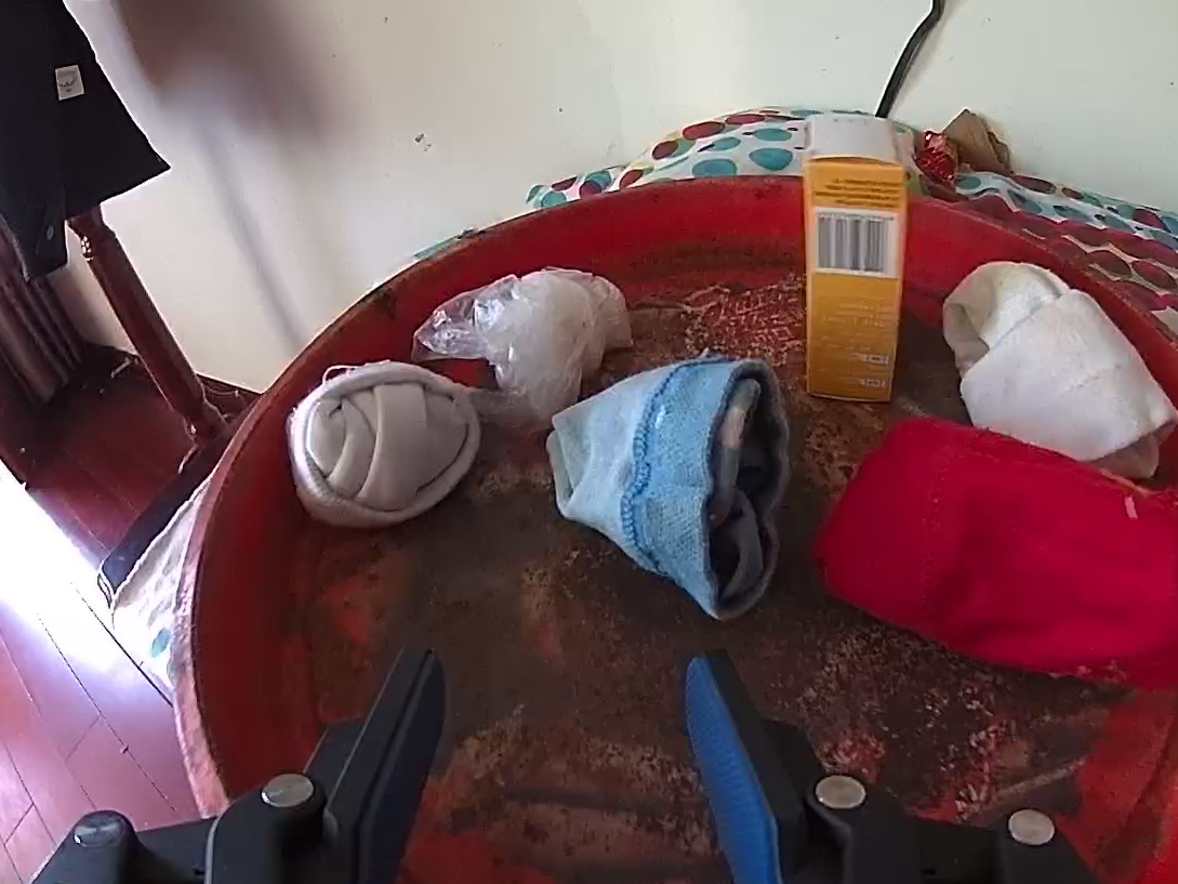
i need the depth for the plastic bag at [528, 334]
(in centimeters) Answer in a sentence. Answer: The estimated depth of the plastic bag at [528, 334] from the camera is 20.4 cm.
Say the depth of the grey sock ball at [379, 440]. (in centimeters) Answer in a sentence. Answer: Measured from the camera, the grey sock ball at [379, 440] is 18.2 cm away.
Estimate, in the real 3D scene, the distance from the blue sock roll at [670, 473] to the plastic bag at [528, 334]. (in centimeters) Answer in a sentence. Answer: The distance of the blue sock roll at [670, 473] from the plastic bag at [528, 334] is about 8.2 cm.
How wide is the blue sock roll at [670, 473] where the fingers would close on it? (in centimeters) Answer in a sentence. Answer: The real width of the blue sock roll at [670, 473] is roughly 5.9 cm.
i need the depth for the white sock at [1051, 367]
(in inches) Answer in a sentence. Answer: The distance from the camera to the white sock at [1051, 367] is 6.0 in.
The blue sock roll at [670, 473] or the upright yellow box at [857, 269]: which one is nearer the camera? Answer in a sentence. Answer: Checking the blue sock roll at [670, 473] against the upright yellow box at [857, 269], the one with less depth is the blue sock roll.
